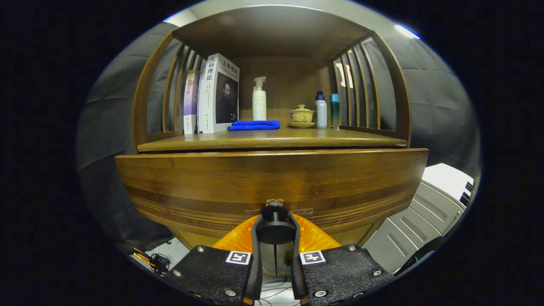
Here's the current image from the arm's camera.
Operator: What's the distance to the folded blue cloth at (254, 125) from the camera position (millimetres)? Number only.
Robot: 370
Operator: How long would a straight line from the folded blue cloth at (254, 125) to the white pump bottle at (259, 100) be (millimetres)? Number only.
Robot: 100
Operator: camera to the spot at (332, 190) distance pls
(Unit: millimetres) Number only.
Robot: 155
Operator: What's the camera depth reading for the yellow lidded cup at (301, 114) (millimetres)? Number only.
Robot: 384
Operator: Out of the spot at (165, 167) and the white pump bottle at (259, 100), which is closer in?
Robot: spot at (165, 167)
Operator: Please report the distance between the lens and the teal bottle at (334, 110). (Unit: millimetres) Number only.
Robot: 419
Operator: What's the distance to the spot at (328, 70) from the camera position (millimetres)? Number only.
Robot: 447
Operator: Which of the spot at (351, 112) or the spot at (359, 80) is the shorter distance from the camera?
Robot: spot at (359, 80)
